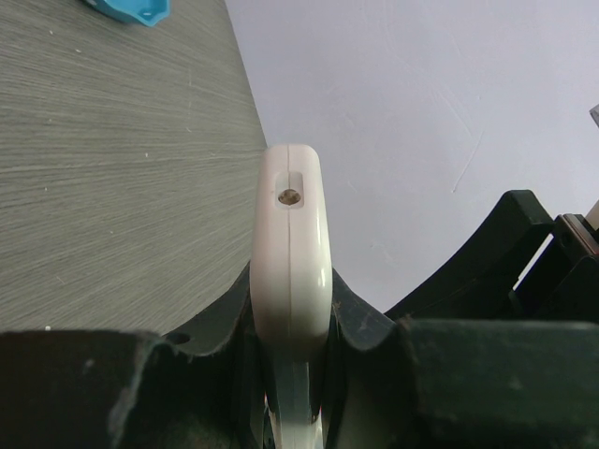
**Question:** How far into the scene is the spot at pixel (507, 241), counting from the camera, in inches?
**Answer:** 5.7

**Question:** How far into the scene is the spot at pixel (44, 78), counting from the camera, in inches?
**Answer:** 9.4

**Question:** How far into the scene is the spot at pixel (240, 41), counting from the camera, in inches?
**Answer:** 27.3

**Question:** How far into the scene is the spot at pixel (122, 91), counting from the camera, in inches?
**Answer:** 12.3

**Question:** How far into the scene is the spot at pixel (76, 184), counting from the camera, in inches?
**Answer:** 9.6

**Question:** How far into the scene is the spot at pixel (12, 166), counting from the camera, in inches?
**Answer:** 8.0

